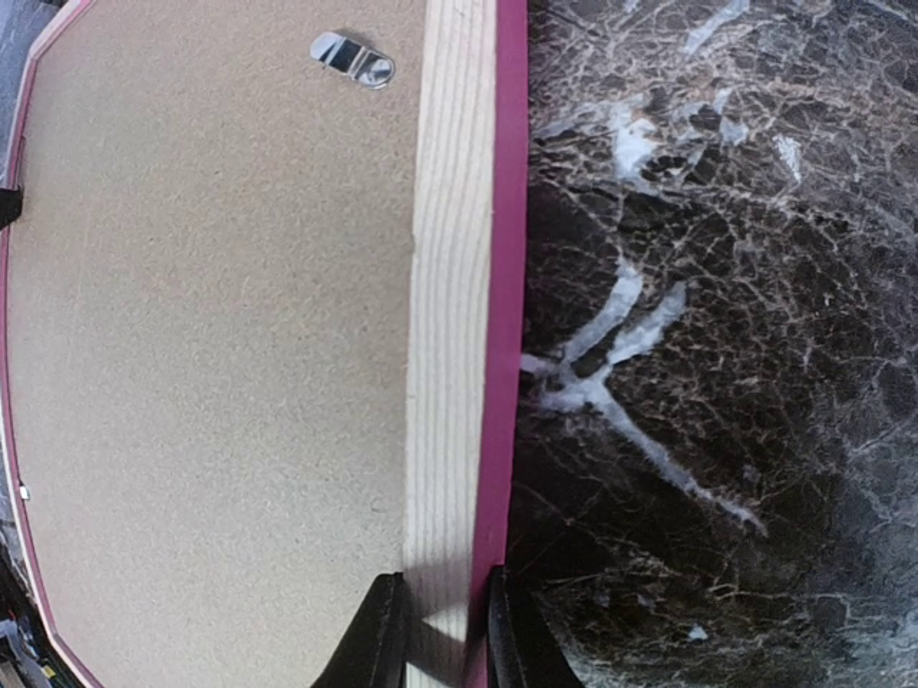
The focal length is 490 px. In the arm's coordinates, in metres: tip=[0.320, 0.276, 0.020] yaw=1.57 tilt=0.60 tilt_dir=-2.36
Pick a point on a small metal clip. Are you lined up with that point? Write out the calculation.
Small metal clip: at (353, 59)
Where the gripper would land if lowered vertically: (448, 594)
Offset right in the image ~ -0.029 m
Offset up in the image ~ 0.124 m
Image right, in the arm's axes = (cos(yaw), sin(yaw)) = (cos(1.57), sin(1.57)) = (0.001, 1.000)
Image up, in the arm's axes = (-sin(yaw), cos(yaw)) = (-1.000, 0.001)
Move = offset right * image right + offset up * image up = -0.029 * (0.001, 1.000) + 0.124 * (-1.000, 0.001) = (-0.124, -0.029) m
Target = tip + move = (0.320, 0.276) + (-0.124, -0.029) = (0.196, 0.247) m
Length of the move = sqrt((-0.124)**2 + (-0.029)**2) = 0.127 m
Lined up (within 0.02 m)? 0.127 >= 0.02, so no
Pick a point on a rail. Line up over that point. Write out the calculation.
Rail: at (452, 287)
Where the gripper would land if lowered vertically: (448, 594)
Offset right in the image ~ 0.005 m
Offset up in the image ~ 0.062 m
Image right, in the arm's axes = (cos(yaw), sin(yaw)) = (cos(1.57), sin(1.57)) = (0.001, 1.000)
Image up, in the arm's axes = (-sin(yaw), cos(yaw)) = (-1.000, 0.001)
Move = offset right * image right + offset up * image up = 0.005 * (0.001, 1.000) + 0.062 * (-1.000, 0.001) = (-0.062, 0.005) m
Target = tip + move = (0.320, 0.276) + (-0.062, 0.005) = (0.258, 0.281) m
Length of the move = sqrt((-0.062)**2 + 0.005**2) = 0.062 m
Lined up already (within 0.02 m)? 0.062 >= 0.02, so no
